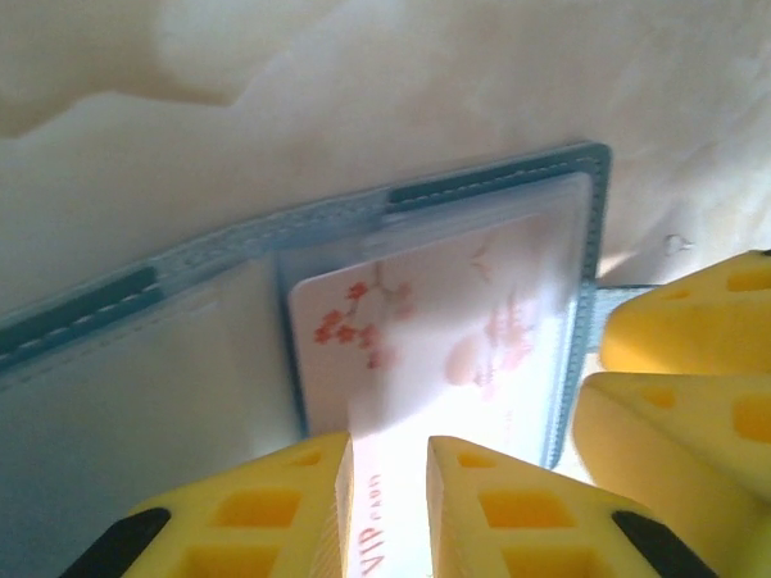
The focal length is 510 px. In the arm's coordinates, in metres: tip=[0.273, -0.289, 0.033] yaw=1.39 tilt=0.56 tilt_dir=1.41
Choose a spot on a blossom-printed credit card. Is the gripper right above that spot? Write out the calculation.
Blossom-printed credit card: at (430, 340)
Going straight down, the gripper lands at: (366, 428)
Error right in the picture ≈ 0.016 m
Error up in the picture ≈ 0.015 m
Picture right, in the arm's axes = (cos(yaw), sin(yaw)) = (cos(1.39), sin(1.39)) = (0.180, 0.984)
Picture up, in the arm's axes = (-sin(yaw), cos(yaw)) = (-0.984, 0.180)
Move = error right · picture right + error up · picture up = 0.016 · (0.180, 0.984) + 0.015 · (-0.984, 0.180) = (-0.012, 0.018) m
Goal = tip + move = (0.273, -0.289) + (-0.012, 0.018) = (0.261, -0.271) m
Distance to move = √((-0.012)² + 0.018²) = 0.022 m
Lined up (within 0.02 m)? 0.022 ≥ 0.02, so no
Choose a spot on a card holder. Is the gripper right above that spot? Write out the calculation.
Card holder: at (148, 379)
Going straight down, the gripper lands at: (366, 428)
Error right in the picture ≈ -0.035 m
Error up in the picture ≈ 0.021 m
Picture right, in the arm's axes = (cos(yaw), sin(yaw)) = (cos(1.39), sin(1.39)) = (0.180, 0.984)
Picture up, in the arm's axes = (-sin(yaw), cos(yaw)) = (-0.984, 0.180)
Move = error right · picture right + error up · picture up = -0.035 · (0.180, 0.984) + 0.021 · (-0.984, 0.180) = (-0.027, -0.031) m
Goal = tip + move = (0.273, -0.289) + (-0.027, -0.031) = (0.246, -0.320) m
Distance to move = √((-0.027)² + (-0.031)²) = 0.041 m
Lined up (within 0.02 m)? 0.041 ≥ 0.02, so no
